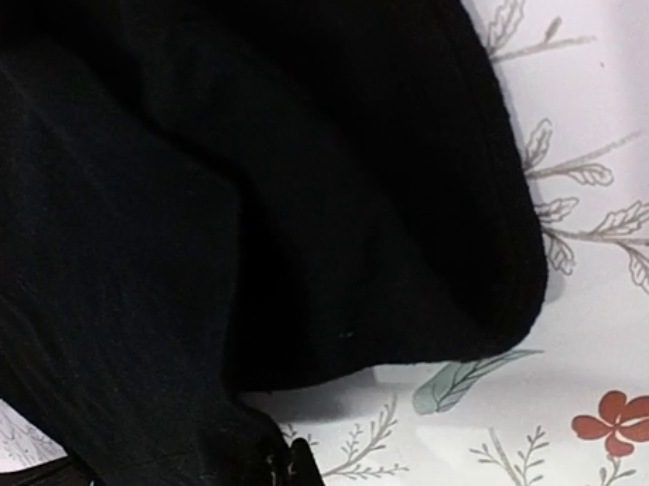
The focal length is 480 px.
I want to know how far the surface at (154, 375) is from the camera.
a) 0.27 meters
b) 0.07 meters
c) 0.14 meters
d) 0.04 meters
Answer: c
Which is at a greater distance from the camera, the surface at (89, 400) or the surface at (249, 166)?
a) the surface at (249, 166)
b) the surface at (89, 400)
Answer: b
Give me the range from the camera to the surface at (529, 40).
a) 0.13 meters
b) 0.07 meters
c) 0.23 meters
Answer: b
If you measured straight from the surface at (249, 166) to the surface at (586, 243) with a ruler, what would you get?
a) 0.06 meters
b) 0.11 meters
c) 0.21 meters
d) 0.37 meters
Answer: a
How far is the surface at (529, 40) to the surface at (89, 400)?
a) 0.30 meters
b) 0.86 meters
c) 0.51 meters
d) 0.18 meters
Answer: d
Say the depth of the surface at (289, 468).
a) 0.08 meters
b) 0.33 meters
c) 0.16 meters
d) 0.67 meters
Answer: a
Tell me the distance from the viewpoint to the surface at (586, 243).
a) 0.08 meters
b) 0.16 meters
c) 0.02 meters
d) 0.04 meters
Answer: a
